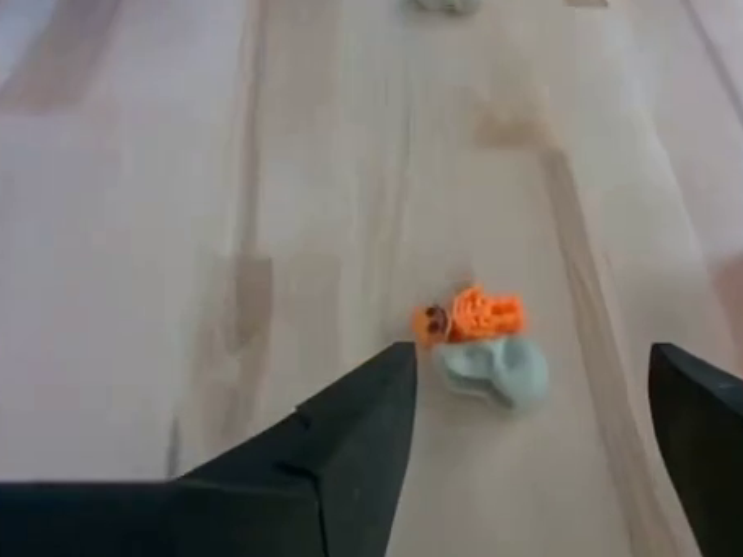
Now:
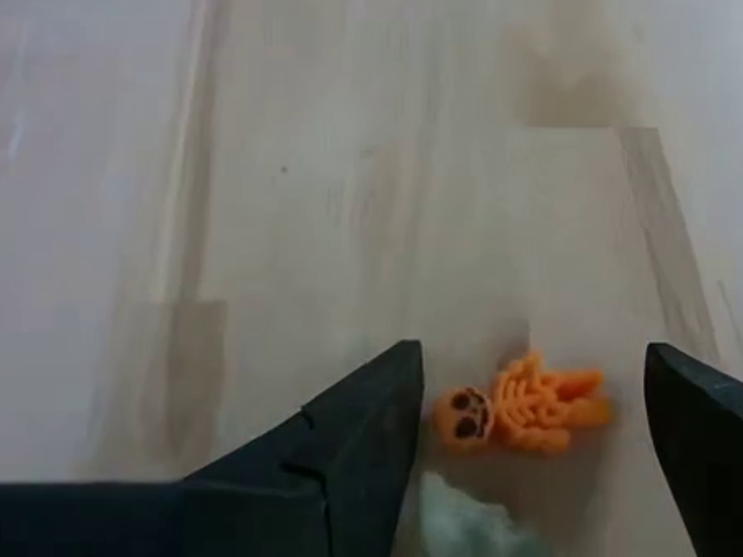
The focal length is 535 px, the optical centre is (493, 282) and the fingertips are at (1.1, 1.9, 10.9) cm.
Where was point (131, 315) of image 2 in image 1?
[208, 265]
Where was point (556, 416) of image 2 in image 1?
[489, 322]
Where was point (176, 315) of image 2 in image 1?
[240, 265]
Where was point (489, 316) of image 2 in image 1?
[448, 267]
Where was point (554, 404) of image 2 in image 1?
[489, 316]
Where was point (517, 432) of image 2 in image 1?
[466, 331]
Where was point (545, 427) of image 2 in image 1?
[483, 329]
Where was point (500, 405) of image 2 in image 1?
[455, 315]
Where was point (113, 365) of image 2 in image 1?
[201, 296]
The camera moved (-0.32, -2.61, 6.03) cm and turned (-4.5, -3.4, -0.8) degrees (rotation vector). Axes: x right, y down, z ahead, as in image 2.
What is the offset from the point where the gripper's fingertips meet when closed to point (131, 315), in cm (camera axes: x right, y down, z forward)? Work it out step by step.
Match in image 1: (208, 265)
Lens distortion: small
Without the rotation = (208, 265) rotated by (4.5, 3.4, 0.8) degrees = (247, 220)
Parallax in x = 247 - 131 = 116 px
Pixels from centre = 247 - 493 = -246 px
Depth = (focal length · move right - pixels from centre · move ahead) / parallax = (535 · (-0.32) - (-246) · 6.03) / 116 = (-171.2 - (-1483.38)) / 116 = 1312.18 / 116 = 11.3 cm
Right of the camera ≈ -7.8 cm
Down from the camera ≈ 0.7 cm
Offset = (right, down, depth) - fingertips = (-7.8, 0.7, 11.3) - (1.1, 1.9, 10.9) = (-8.9, -1.2, 0.4) cm
Between the fingers? no
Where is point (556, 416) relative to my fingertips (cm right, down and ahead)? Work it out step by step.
Match in image 1: (489, 322)
Lens distortion: small
Without the rotation = (489, 322) rotated by (4.5, 3.4, 0.8) degrees = (520, 280)
Parallax in y = 280 - 416 = -136 px
Pixels from centre = 280 - 282 = -2 px
Depth = (focal length · move down - pixels from centre · move ahead) / parallax = (535 · (-2.61) - (-2) · 6.03) / (-136) = (-1396.35 - (-12.06)) / (-136) = -1384.29 / (-136) = 10.2 cm
Right of the camera = (x - centre x) · depth / focal length = (556 - 493) · 10.2 / 535 = 1.2 cm
Down from the camera = (y - centre y) · depth / focal length = (416 - 282) · 10.2 / 535 = 2.6 cm
Offset = (right, down, depth) - fingertips = (1.2, 2.6, 10.2) - (1.1, 1.9, 10.9) = (0.1, 0.7, -0.7) cm
Between the fingers? yes
